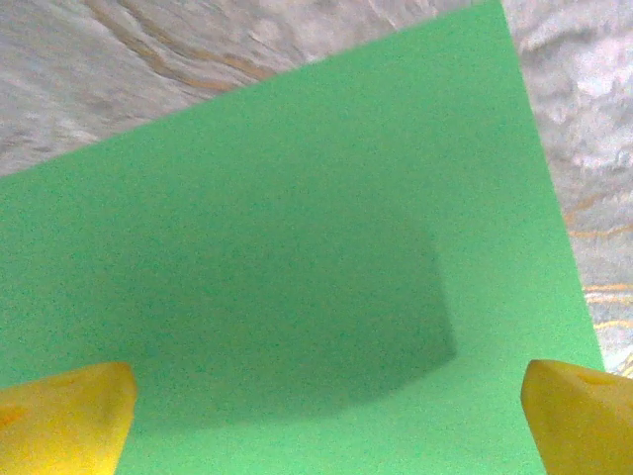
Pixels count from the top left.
Q1. Camera distance of pixel 406,206?
a: 8.6 inches
b: 4.2 inches
A1. b

Q2. Measure pixel 285,385 to pixel 580,227, straight line.
a: 1.9 inches
b: 0.9 inches
c: 7.7 inches
d: 3.8 inches
A2. d

Q3. Kindly provide the distance between pixel 203,373 and pixel 406,206.
a: 2.9 inches
b: 5.9 inches
A3. a

Q4. Is pixel 119,224 more than 2 inches from where the picture was taken?
a: Yes
b: No
A4. a

